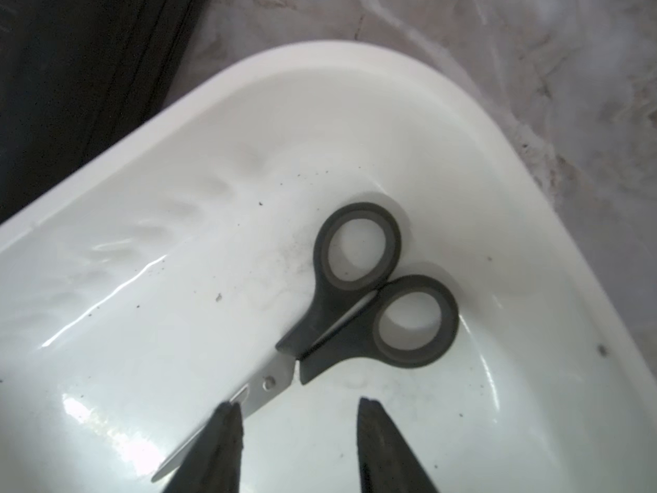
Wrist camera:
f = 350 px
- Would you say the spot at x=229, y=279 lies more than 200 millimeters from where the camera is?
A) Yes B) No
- B
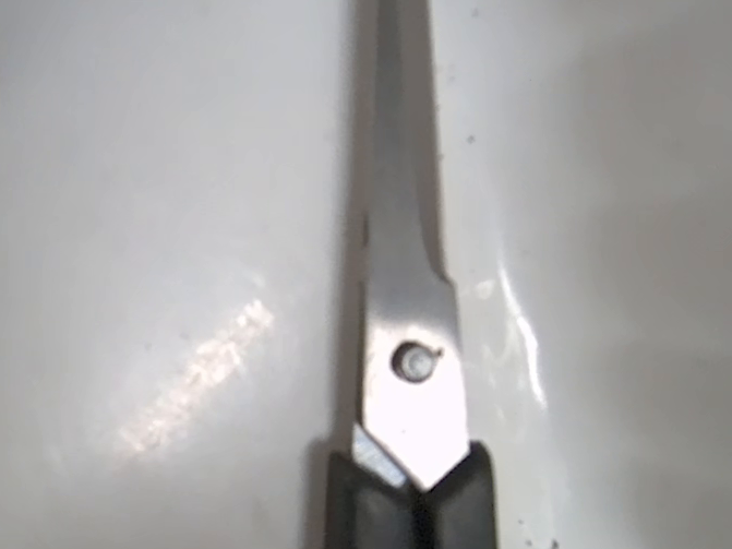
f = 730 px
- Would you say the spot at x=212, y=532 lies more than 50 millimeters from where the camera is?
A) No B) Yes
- B
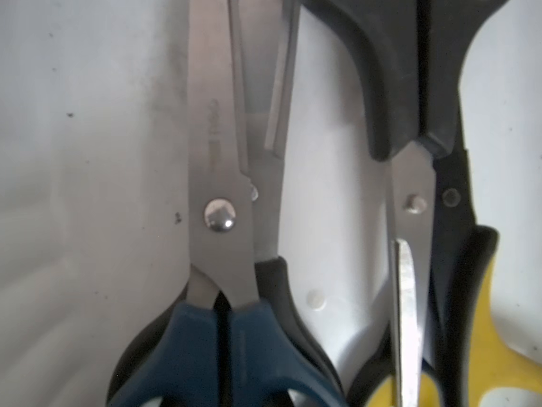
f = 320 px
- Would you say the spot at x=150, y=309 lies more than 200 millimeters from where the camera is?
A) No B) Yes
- A
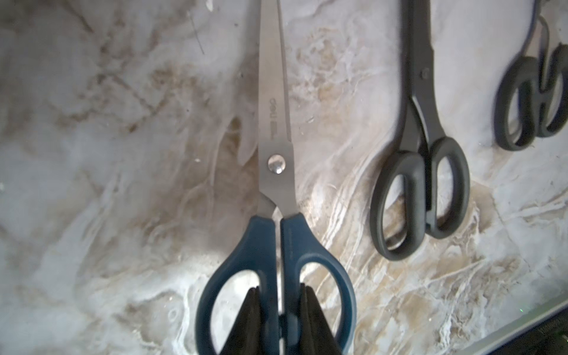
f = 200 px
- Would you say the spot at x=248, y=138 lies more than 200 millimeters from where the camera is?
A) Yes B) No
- B
